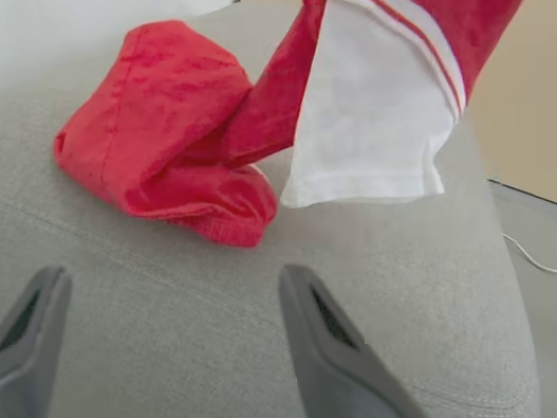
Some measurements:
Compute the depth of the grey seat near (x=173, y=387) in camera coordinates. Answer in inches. ~13.6 inches
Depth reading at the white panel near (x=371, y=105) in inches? ~12.4 inches
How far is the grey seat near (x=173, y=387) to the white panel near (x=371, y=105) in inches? ~8.8 inches
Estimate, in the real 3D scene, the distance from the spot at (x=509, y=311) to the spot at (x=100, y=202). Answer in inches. ~12.8 inches
